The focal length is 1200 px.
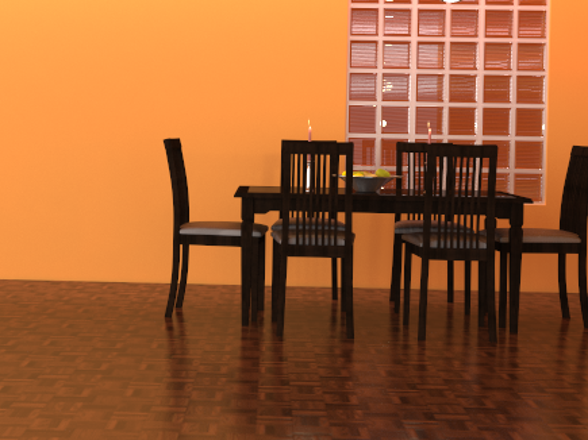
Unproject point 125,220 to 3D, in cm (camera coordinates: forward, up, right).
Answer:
(652, 0, -92)

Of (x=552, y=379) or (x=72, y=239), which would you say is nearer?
(x=552, y=379)

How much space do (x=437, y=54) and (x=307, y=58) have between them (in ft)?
2.30

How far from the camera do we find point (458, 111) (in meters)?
6.53

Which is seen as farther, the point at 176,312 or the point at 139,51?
the point at 139,51

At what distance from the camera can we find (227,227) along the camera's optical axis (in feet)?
17.4

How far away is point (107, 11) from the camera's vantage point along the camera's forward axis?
253 inches

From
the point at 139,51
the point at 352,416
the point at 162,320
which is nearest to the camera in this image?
the point at 352,416

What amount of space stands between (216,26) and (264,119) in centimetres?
57

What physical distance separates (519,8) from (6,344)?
3426mm

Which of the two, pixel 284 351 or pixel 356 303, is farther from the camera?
pixel 356 303

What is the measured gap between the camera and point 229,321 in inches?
208

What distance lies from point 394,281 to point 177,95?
5.12 ft

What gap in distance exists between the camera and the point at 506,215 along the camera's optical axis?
516 cm

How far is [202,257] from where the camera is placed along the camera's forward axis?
6.54 m

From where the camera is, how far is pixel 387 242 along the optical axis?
656cm

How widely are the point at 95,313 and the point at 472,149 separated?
1841mm

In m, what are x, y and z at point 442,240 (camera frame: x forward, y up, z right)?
(4.96, -0.08, 0.60)

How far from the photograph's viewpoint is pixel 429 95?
21.4ft

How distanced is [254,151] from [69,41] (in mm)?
1179

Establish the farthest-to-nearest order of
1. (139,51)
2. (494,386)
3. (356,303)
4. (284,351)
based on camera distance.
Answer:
(139,51) > (356,303) > (284,351) > (494,386)

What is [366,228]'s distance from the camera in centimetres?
655

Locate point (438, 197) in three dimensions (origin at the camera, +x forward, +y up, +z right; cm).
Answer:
(493, 9, 59)
